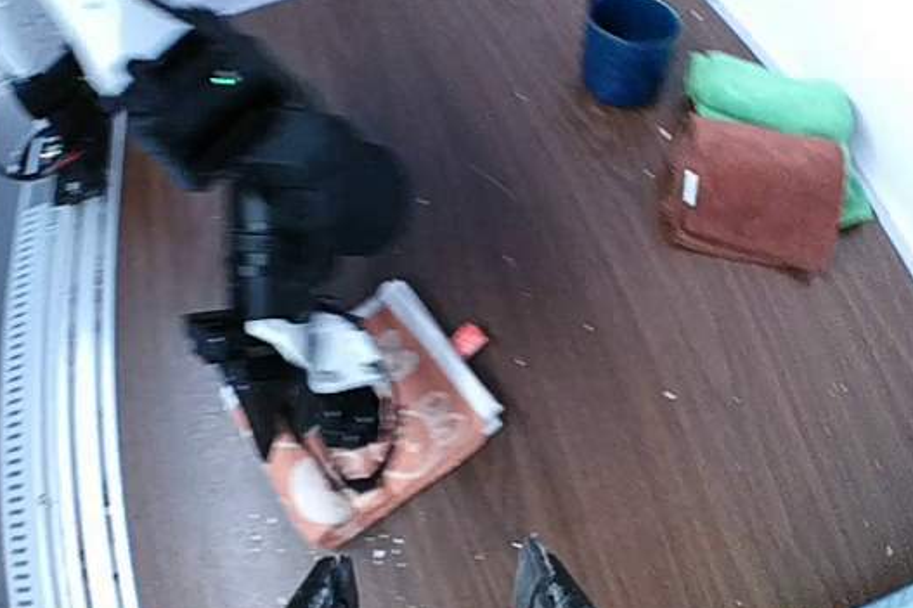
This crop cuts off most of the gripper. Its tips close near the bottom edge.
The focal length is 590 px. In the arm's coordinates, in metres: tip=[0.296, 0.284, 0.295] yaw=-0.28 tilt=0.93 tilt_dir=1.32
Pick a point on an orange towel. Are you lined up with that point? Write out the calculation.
Orange towel: pixel (752, 193)
Spot straight below the gripper: (460, 575)
Gap right in the picture ≈ 0.247 m
Gap up in the picture ≈ 0.259 m
Picture right, in the arm's axes = (cos(yaw), sin(yaw)) = (cos(-0.28), sin(-0.28)) = (0.961, -0.276)
Picture up, in the arm's axes = (-sin(yaw), cos(yaw)) = (0.276, 0.961)
Move = gap right × picture right + gap up × picture up = 0.247 × (0.961, -0.276) + 0.259 × (0.276, 0.961) = (0.309, 0.181) m
Target = tip + move = (0.296, 0.284) + (0.309, 0.181) = (0.605, 0.465) m
Length of the move = √(0.309² + 0.181²) = 0.358 m
Lined up (within 0.02 m)? 0.358 ≥ 0.02, so no
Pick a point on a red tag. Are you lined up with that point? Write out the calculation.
Red tag: pixel (466, 340)
Spot straight below the gripper: (460, 575)
Gap right in the picture ≈ 0.010 m
Gap up in the picture ≈ 0.162 m
Picture right, in the arm's axes = (cos(yaw), sin(yaw)) = (cos(-0.28), sin(-0.28)) = (0.961, -0.276)
Picture up, in the arm's axes = (-sin(yaw), cos(yaw)) = (0.276, 0.961)
Move = gap right × picture right + gap up × picture up = 0.010 × (0.961, -0.276) + 0.162 × (0.276, 0.961) = (0.054, 0.153) m
Target = tip + move = (0.296, 0.284) + (0.054, 0.153) = (0.350, 0.437) m
Length of the move = √(0.054² + 0.153²) = 0.162 m
Lined up (within 0.02 m)? 0.162 ≥ 0.02, so no
